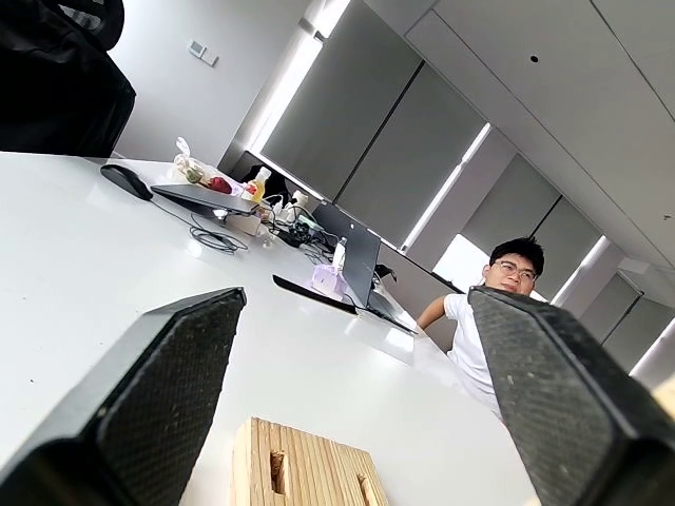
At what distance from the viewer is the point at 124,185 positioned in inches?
26.50

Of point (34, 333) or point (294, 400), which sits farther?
point (294, 400)

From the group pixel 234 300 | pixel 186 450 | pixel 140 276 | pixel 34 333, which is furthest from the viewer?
pixel 140 276

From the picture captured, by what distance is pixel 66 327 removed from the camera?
27.0 centimetres

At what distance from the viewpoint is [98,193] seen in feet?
1.869

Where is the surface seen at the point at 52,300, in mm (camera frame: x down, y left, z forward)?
(23, 265, 285)

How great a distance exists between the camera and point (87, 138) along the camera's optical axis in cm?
70.3

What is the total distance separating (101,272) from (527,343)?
43.9cm

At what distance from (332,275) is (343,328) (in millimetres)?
204

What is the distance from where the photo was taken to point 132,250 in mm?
459

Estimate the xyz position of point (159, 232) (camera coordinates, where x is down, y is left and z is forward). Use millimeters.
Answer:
(-76, 342, 580)

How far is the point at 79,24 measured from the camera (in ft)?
2.174

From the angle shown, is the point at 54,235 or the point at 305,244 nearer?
the point at 54,235

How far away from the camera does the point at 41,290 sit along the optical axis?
0.289 meters

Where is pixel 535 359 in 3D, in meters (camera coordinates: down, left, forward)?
(0.018, -0.039, 0.067)

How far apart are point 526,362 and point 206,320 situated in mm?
74

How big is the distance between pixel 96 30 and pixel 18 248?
26.99 inches

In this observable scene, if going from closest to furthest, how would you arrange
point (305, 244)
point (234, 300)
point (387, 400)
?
point (234, 300), point (387, 400), point (305, 244)

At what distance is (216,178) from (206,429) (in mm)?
1306

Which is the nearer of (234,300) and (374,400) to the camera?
(234,300)

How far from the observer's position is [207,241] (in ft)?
2.259

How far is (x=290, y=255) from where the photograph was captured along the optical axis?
108.8 cm
